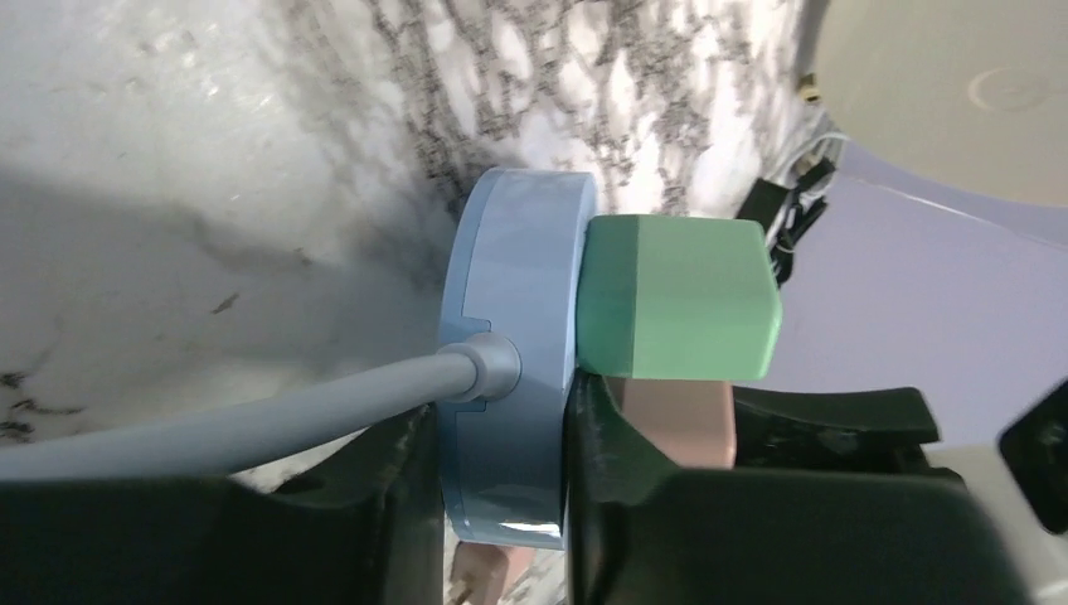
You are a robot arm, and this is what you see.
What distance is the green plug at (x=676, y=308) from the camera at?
4.8 inches

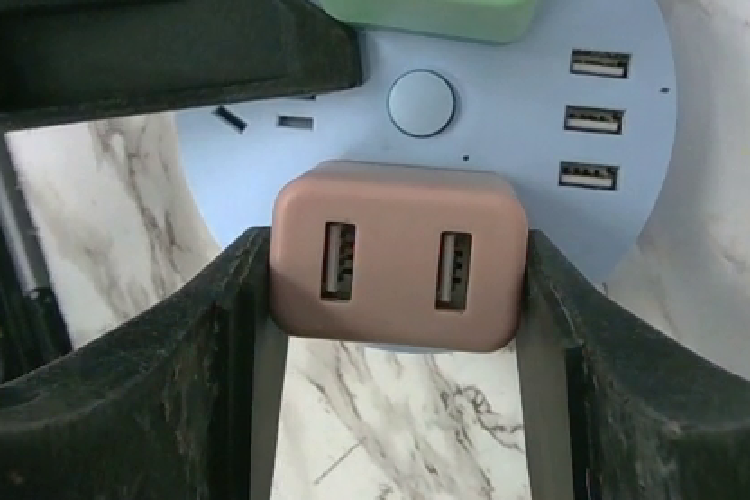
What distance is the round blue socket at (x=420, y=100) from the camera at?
6.5 inches

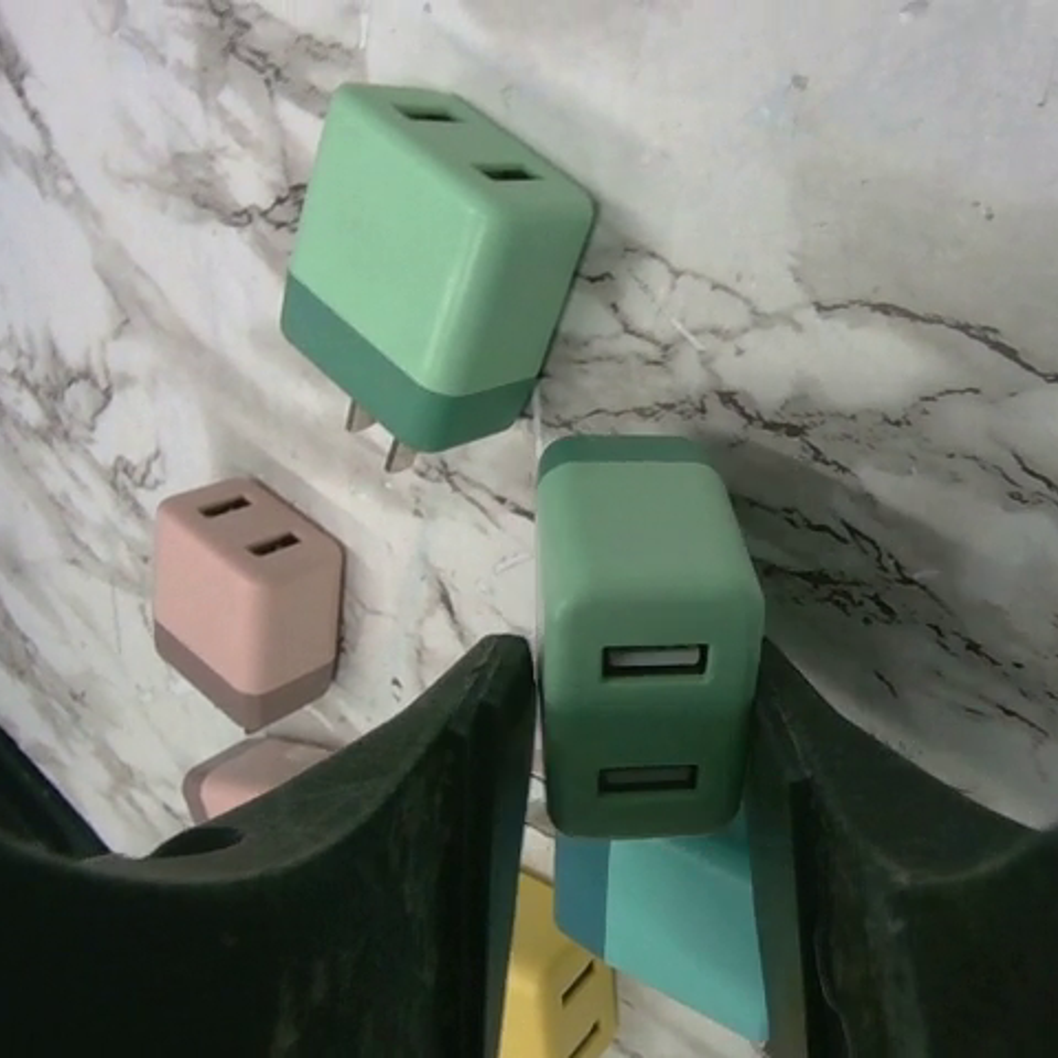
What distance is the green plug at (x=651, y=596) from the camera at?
4.5 inches

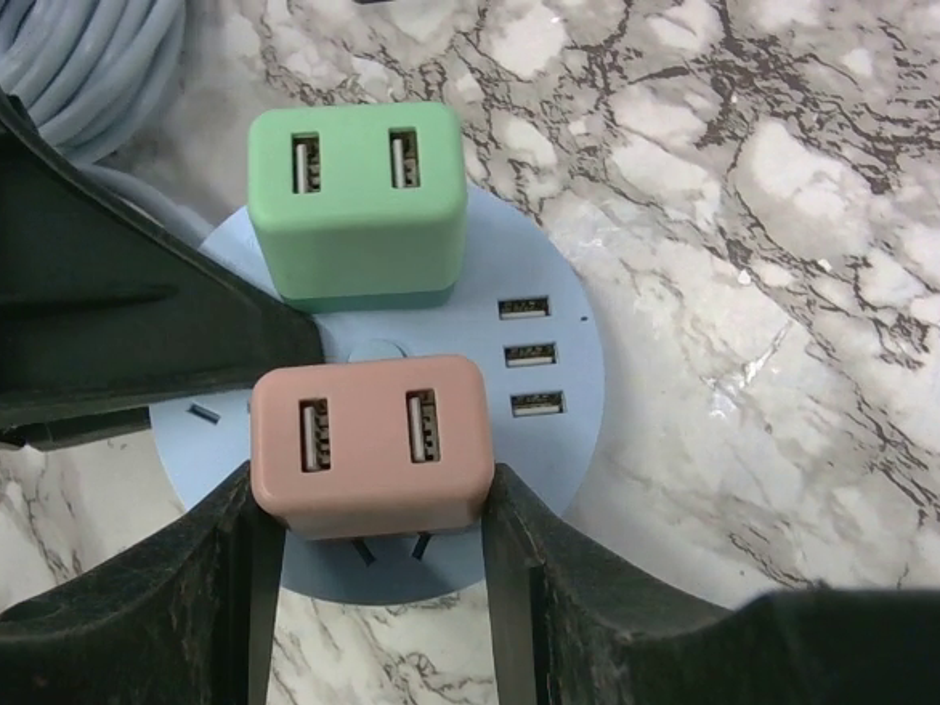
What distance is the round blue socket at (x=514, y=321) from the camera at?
6.7 inches

